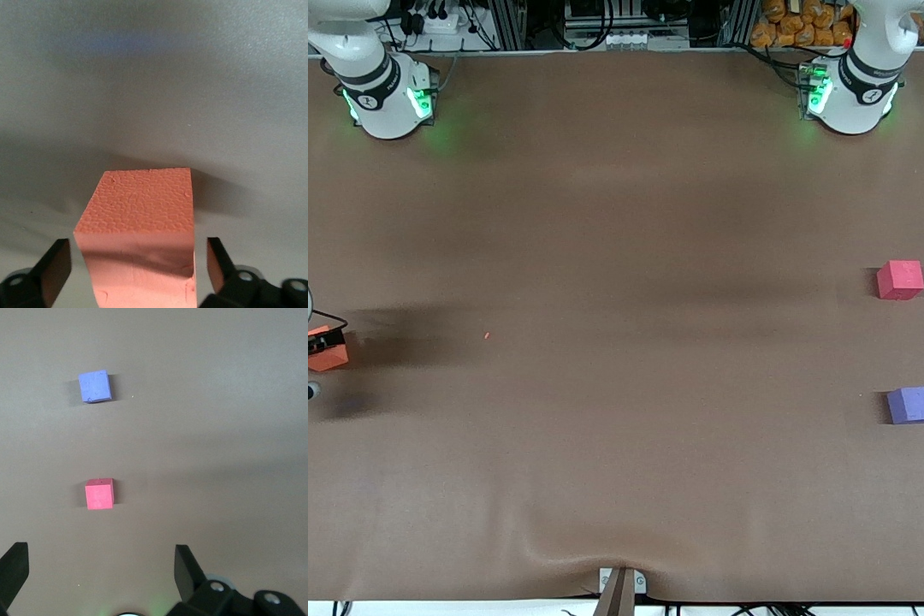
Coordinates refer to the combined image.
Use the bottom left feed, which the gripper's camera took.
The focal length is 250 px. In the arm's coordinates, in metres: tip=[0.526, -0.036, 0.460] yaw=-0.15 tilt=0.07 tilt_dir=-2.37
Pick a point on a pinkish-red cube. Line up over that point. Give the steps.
Pinkish-red cube: pixel (99, 496)
Spot straight below the gripper: (121, 462)
Error right in the picture ≈ -0.053 m
Error up in the picture ≈ -0.072 m
Picture right, in the arm's axes = (cos(yaw), sin(yaw)) = (cos(-0.15), sin(-0.15)) = (0.989, -0.149)
Picture up, in the arm's axes = (-sin(yaw), cos(yaw)) = (0.149, 0.989)
Move = error right × picture right + error up × picture up = -0.053 × (0.989, -0.149) + (-0.072) × (0.149, 0.989) = (-0.063, -0.063) m
Target = tip + move = (0.526, -0.036) + (-0.063, -0.063) = (0.463, -0.099) m
Length of the move = √((-0.063)² + (-0.063)²) = 0.089 m
Lined up to begin with (within 0.02 m)? 0.089 ≥ 0.02, so no
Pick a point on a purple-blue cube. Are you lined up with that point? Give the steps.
Purple-blue cube: pixel (95, 386)
Spot straight below the gripper: (121, 462)
Error right in the picture ≈ -0.054 m
Error up in the picture ≈ 0.175 m
Picture right, in the arm's axes = (cos(yaw), sin(yaw)) = (cos(-0.15), sin(-0.15)) = (0.989, -0.149)
Picture up, in the arm's axes = (-sin(yaw), cos(yaw)) = (0.149, 0.989)
Move = error right × picture right + error up × picture up = -0.054 × (0.989, -0.149) + 0.175 × (0.149, 0.989) = (-0.027, 0.181) m
Target = tip + move = (0.526, -0.036) + (-0.027, 0.181) = (0.499, 0.145) m
Length of the move = √((-0.027)² + 0.181²) = 0.183 m
Lined up (within 0.02 m)? 0.183 ≥ 0.02, so no
